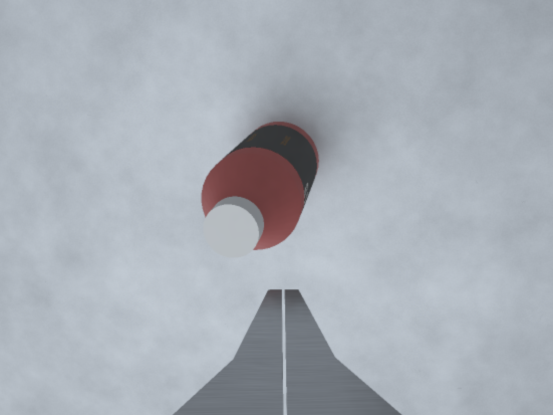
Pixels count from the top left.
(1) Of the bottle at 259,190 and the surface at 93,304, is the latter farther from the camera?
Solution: Yes
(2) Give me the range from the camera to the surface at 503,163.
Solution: Roughly 0.381 m from the viewpoint.
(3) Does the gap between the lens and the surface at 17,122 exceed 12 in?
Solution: Yes
